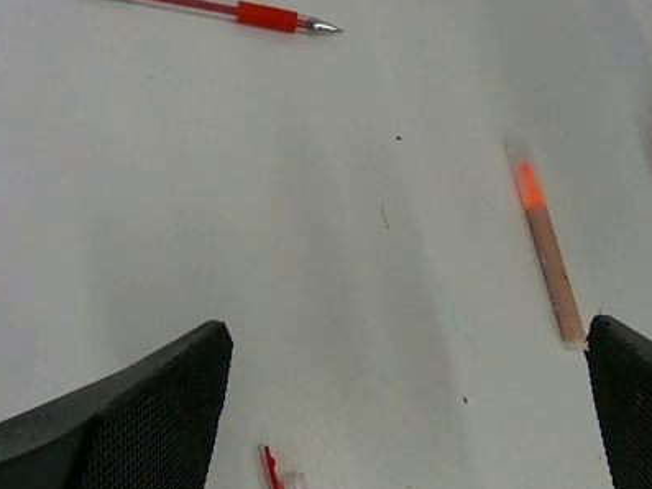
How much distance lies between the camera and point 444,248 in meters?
0.324

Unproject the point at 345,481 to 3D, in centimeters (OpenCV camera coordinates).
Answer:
(0.9, 10.3, 27.8)

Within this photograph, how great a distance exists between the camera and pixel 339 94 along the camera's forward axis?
0.333 metres

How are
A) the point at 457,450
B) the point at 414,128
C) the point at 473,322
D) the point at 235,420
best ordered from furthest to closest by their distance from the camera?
the point at 414,128 → the point at 473,322 → the point at 457,450 → the point at 235,420

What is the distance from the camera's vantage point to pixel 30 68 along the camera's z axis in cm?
29.2

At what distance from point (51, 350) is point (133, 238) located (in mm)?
54

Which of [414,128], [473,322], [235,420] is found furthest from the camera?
[414,128]

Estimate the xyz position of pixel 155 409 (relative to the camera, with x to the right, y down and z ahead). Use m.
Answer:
(-0.028, 0.028, 0.111)

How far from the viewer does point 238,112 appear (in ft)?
1.029

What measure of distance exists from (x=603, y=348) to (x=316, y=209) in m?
0.194

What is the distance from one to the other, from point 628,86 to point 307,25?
21.5 centimetres

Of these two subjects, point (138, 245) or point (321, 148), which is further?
point (321, 148)

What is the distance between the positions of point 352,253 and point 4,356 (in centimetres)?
14.8

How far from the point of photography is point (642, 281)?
0.356 metres

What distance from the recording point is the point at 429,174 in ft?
1.097

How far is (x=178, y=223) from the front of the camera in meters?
0.290

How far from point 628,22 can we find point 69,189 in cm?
36.3

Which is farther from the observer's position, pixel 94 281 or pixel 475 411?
pixel 475 411

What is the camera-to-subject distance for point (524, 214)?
345 mm

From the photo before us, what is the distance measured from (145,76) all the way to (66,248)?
87mm

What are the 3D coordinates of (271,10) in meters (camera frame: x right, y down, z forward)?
(-0.026, -0.117, 0.328)

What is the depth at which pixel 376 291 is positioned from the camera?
0.307 m

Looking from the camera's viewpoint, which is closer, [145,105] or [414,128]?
[145,105]
